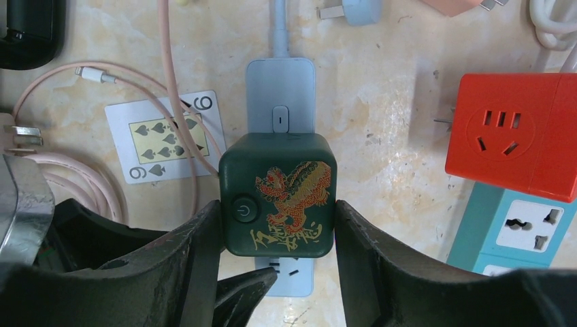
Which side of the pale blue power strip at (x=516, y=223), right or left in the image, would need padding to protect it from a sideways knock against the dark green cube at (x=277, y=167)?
left
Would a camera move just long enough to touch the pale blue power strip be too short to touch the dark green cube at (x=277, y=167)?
no
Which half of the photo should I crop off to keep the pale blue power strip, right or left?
left
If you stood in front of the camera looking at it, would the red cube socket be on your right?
no
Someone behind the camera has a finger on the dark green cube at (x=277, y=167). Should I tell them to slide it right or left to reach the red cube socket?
right
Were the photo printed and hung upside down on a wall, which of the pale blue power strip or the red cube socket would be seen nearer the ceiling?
the pale blue power strip
